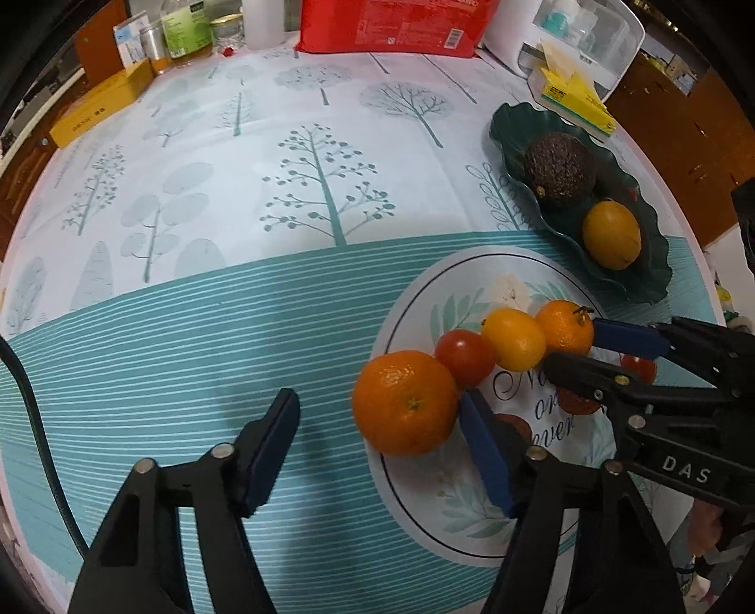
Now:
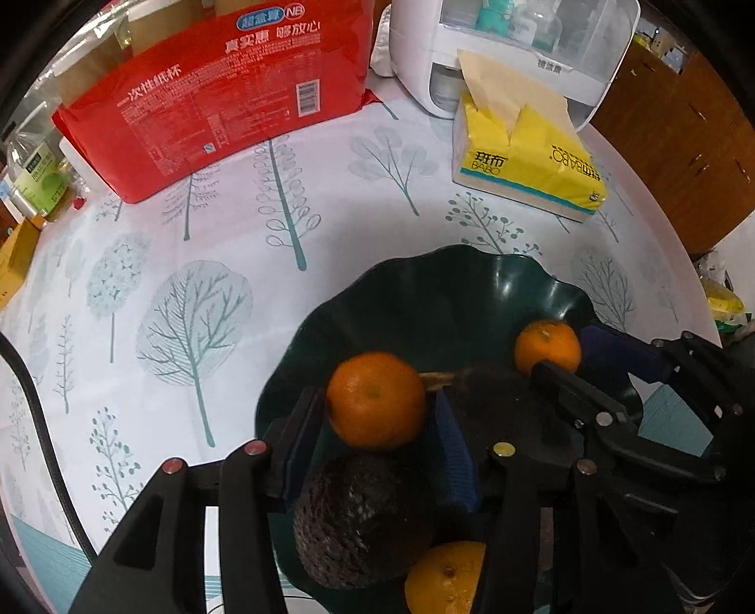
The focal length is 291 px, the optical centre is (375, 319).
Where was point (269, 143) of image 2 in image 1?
[422, 55]
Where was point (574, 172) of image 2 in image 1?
[598, 109]
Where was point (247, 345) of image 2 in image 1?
[456, 116]
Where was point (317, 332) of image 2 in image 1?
[509, 111]
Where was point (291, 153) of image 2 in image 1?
[442, 62]
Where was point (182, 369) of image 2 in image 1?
[409, 114]
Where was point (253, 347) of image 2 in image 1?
[460, 118]
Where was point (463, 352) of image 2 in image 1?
hidden
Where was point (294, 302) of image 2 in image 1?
[477, 111]
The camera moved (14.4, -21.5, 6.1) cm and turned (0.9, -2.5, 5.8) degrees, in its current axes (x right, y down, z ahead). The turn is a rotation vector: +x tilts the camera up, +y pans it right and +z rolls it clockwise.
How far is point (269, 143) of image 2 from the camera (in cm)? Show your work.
In image 1: (422, 55)
Lens distortion: too large to triangulate
Depth by eye: about 22.7 cm
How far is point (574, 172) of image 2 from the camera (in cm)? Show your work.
In image 1: (598, 109)
Lens distortion: too large to triangulate
Depth by eye: about 16.9 cm
